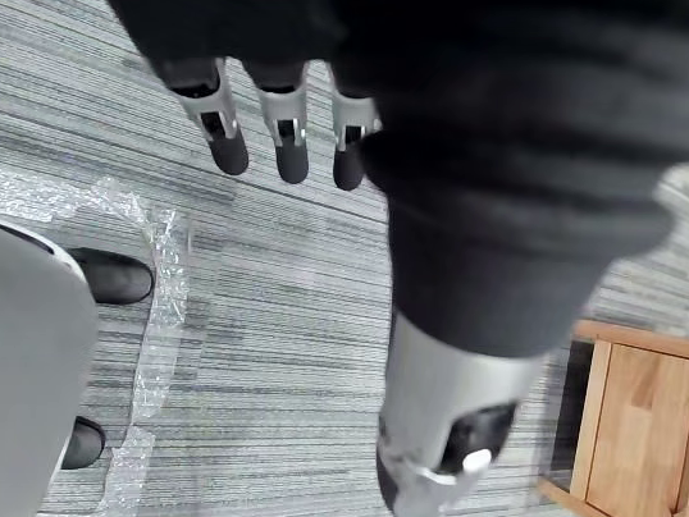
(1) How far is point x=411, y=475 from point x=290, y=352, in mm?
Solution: 558 mm
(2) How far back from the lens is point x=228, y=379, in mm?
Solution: 577 mm
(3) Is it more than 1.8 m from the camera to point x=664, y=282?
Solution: no
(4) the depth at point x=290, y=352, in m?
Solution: 0.618 m
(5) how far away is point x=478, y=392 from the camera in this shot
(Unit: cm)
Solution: 6.5 cm
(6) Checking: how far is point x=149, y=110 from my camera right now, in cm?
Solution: 51.2 cm
